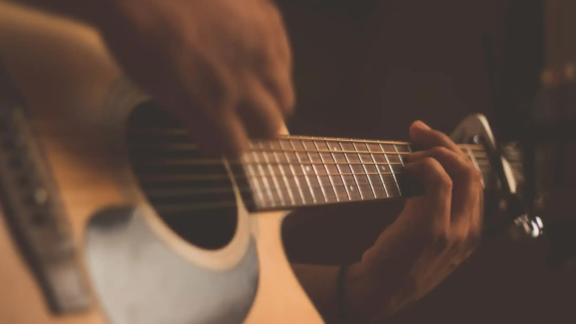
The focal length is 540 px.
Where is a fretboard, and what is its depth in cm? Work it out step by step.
Position in the image: (329, 170)
Edge pixels: (235, 176), (486, 163)
Size in pixels = sqrt((486 - 235)^2 + (176 - 163)^2) = 251 px
True size ≈ 20.5 cm
Depth = focal length * true size / size in pixels = 540 * 20.5 / 251 = 44.1 cm
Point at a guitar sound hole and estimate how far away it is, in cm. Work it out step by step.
Position in the image: (181, 179)
Edge pixels: (133, 111), (226, 244)
Size in pixels = sqrt((226 - 133)^2 + (244 - 111)^2) = 162 px
True size ≈ 10.8 cm
Depth = focal length * true size / size in pixels = 540 * 10.8 / 162 = 36.0 cm
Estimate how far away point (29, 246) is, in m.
0.28
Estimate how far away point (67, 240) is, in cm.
28.8
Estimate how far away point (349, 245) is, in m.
0.60
